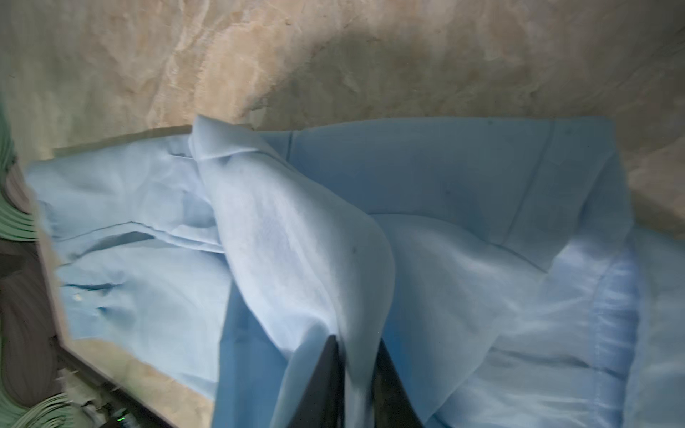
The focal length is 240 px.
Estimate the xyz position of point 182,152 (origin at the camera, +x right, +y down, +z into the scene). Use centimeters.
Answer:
(-14.9, -4.8, 21.1)

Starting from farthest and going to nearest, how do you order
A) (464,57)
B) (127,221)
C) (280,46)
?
(127,221) > (280,46) > (464,57)

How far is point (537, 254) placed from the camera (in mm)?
113

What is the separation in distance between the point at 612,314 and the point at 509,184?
0.08 metres

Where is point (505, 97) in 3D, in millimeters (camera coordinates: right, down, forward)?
(82, -57, 129)

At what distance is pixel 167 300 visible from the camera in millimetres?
277

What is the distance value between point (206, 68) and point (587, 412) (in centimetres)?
34.4

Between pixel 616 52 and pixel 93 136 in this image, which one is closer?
pixel 616 52

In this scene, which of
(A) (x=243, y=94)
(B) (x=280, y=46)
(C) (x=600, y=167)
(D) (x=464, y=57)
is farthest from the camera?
(A) (x=243, y=94)

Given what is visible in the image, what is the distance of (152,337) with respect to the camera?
0.29 m

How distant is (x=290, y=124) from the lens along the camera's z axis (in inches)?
7.26

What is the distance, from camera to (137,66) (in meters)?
0.25

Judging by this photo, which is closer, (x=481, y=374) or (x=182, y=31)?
(x=481, y=374)

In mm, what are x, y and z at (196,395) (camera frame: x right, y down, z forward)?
(-201, 223, 309)

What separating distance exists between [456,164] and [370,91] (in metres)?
0.07

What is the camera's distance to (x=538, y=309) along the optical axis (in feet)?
0.43

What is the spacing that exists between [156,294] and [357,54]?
0.33m

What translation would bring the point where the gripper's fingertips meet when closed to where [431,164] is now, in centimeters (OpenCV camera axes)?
(4.5, -7.4, 3.9)

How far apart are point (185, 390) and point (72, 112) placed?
0.37 m

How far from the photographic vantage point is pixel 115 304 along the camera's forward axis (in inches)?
12.64

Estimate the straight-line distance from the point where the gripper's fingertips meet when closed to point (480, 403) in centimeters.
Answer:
11.7

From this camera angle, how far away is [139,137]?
0.865 ft

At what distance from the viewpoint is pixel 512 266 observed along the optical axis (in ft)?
0.38

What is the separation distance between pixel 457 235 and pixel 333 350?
83 millimetres

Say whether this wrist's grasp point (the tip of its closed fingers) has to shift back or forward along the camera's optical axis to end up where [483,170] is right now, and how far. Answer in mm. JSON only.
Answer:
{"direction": "forward", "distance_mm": 27}

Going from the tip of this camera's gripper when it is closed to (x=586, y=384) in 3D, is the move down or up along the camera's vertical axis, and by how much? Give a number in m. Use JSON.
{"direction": "down", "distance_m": 0.037}

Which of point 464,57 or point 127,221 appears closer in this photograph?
point 464,57
